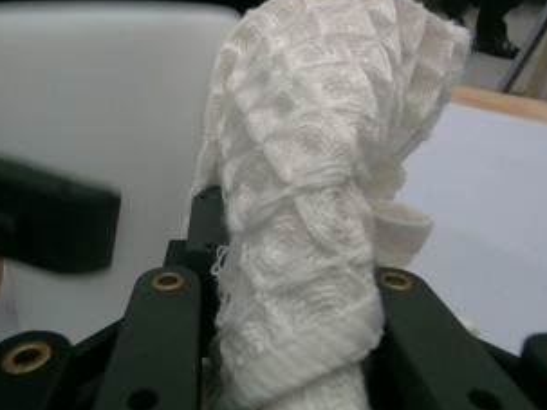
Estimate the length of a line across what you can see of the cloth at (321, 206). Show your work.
True size: about 6.5 cm
Edge pixels: (195, 179), (428, 229)
Size in the image = sqrt((428 - 195)^2 + (229 - 179)^2) = 238 px
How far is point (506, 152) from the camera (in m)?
0.308
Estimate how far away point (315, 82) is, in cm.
7.0
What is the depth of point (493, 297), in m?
0.209
